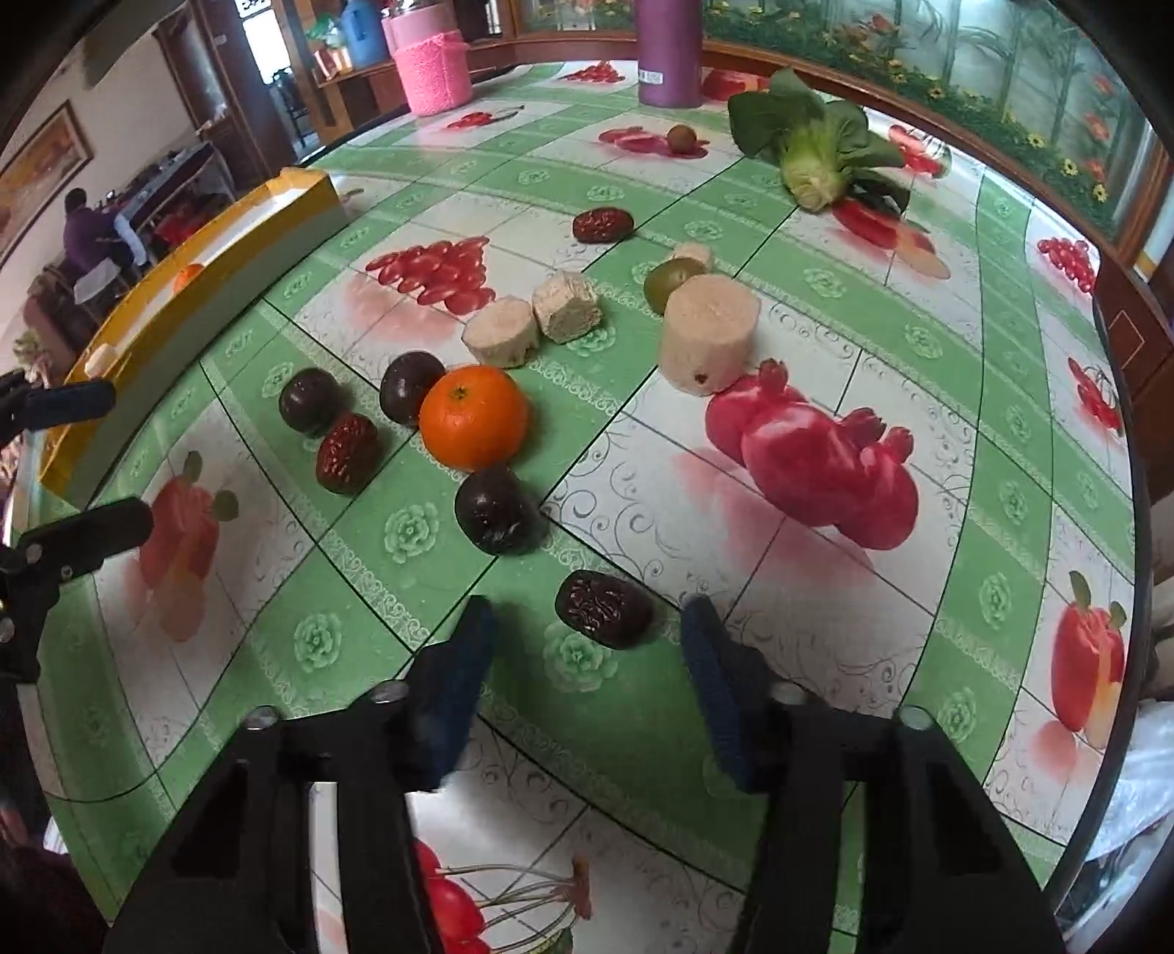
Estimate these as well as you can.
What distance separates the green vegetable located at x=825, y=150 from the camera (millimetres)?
188
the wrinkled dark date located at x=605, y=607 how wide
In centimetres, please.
1.7
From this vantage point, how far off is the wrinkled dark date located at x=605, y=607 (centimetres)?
11.1
